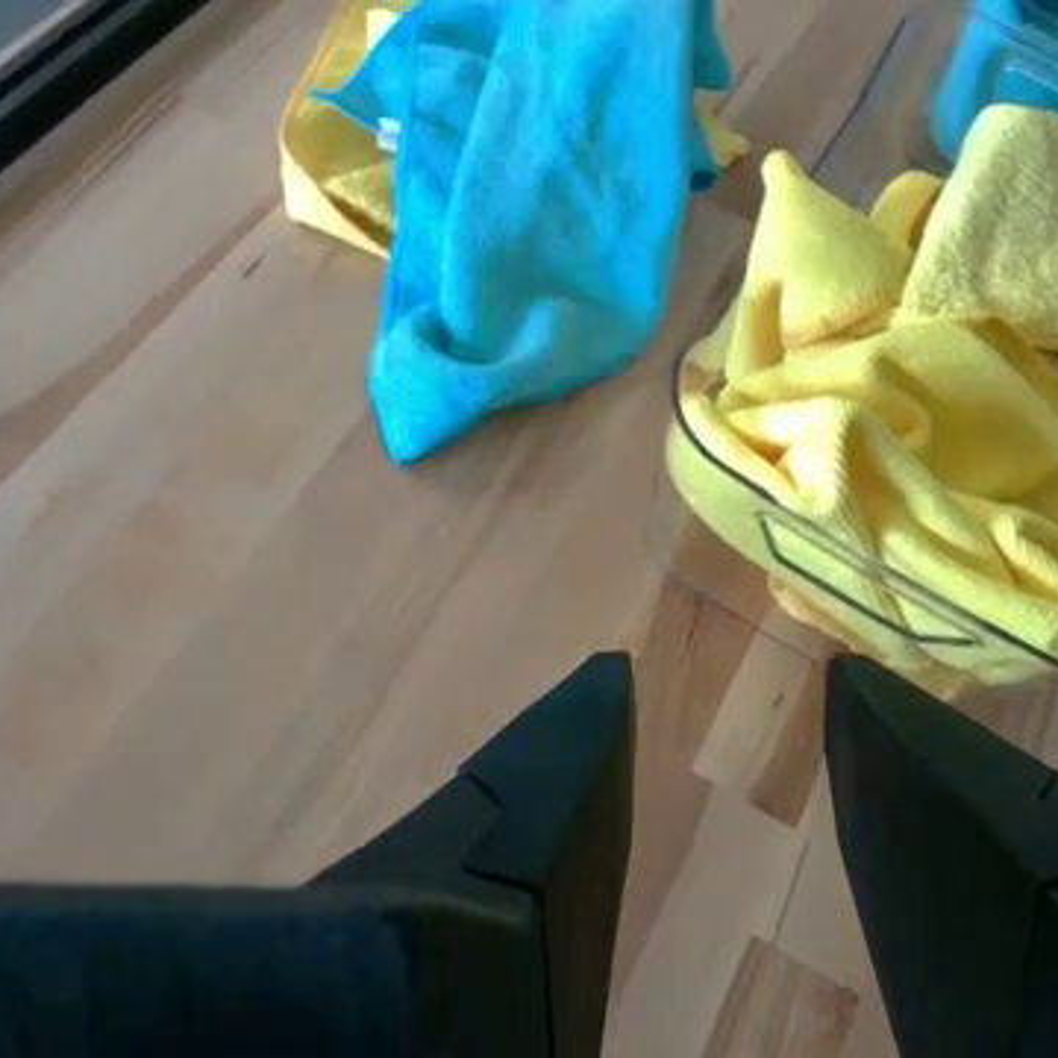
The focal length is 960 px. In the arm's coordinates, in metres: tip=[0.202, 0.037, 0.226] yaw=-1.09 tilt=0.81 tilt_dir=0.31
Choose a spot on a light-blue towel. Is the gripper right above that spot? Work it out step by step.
Light-blue towel: pixel (533, 89)
Spot straight below the gripper: (561, 898)
Error right in the image ≈ -0.031 m
Error up in the image ≈ 0.315 m
Image right, in the arm's axes = (cos(yaw), sin(yaw)) = (cos(-1.09), sin(-1.09)) = (0.462, -0.887)
Image up, in the arm's axes = (-sin(yaw), cos(yaw)) = (0.887, 0.462)
Move = error right × image right + error up × image up = -0.031 × (0.462, -0.887) + 0.315 × (0.887, 0.462) = (0.265, 0.173) m
Goal = tip + move = (0.202, 0.037) + (0.265, 0.173) = (0.467, 0.210) m
Length of the move = √(0.265² + 0.173²) = 0.316 m
Lined up (within 0.02 m)? 0.316 ≥ 0.02, so no
